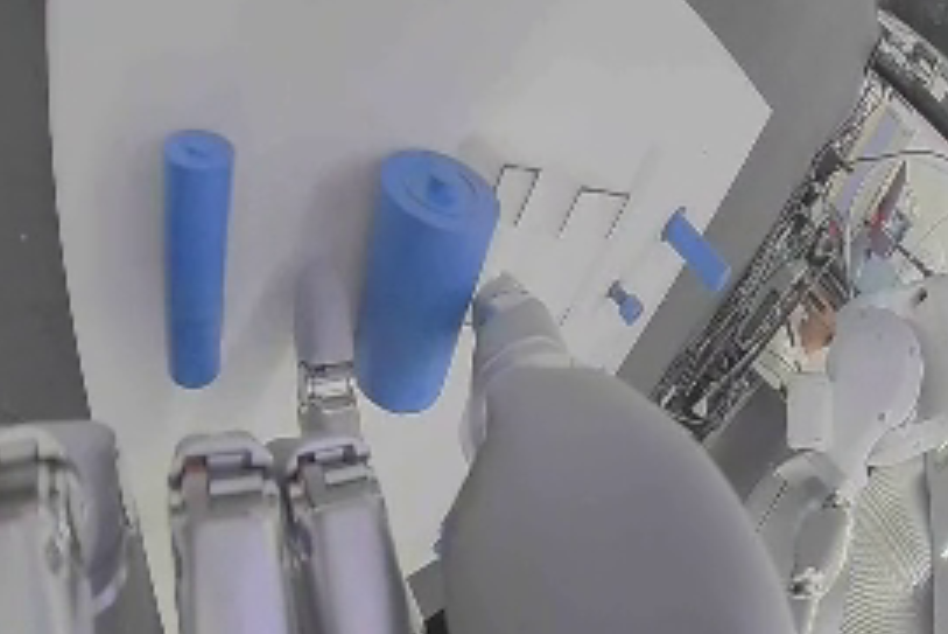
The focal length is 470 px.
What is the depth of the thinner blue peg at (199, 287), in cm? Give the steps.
Actual span: about 5.1 cm
Edge pixels: (199, 131), (199, 387)
Span in the image = 387 - 131 = 256 px
Distance = focal length * actual span / span in the image = 470 * 5.1 / 256 = 9.4 cm
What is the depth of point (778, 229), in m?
0.56
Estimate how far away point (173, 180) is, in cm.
8.1
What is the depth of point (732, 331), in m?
0.67
